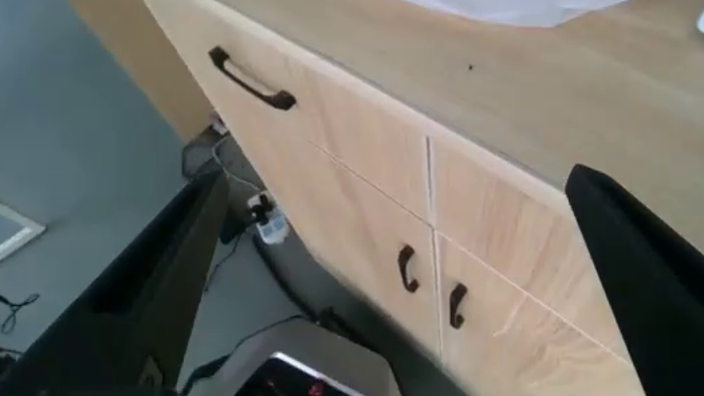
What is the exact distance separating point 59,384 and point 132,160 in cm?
157.5

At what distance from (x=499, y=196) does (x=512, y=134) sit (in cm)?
3.6

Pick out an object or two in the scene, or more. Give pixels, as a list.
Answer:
- drawer fronts [384,214]

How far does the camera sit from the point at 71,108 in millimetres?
1659

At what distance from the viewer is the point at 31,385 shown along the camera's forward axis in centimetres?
6.4

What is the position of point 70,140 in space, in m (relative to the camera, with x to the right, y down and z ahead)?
(-0.990, -0.205, 1.571)

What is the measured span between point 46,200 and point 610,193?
5.606 ft

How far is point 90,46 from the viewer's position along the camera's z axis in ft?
6.08

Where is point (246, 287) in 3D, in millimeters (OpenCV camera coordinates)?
(-281, 239, 1183)

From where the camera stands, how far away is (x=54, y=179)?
1.49m

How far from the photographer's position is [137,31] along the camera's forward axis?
124.8 centimetres

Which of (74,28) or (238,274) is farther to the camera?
(74,28)

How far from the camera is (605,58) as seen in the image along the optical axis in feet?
0.82

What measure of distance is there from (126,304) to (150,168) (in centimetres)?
149.2

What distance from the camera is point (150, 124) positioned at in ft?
5.04

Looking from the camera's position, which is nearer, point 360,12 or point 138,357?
point 138,357

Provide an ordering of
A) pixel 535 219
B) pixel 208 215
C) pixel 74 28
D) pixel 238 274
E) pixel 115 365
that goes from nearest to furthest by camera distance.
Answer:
pixel 115 365 < pixel 208 215 < pixel 535 219 < pixel 238 274 < pixel 74 28

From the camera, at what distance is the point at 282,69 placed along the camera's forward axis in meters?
0.34
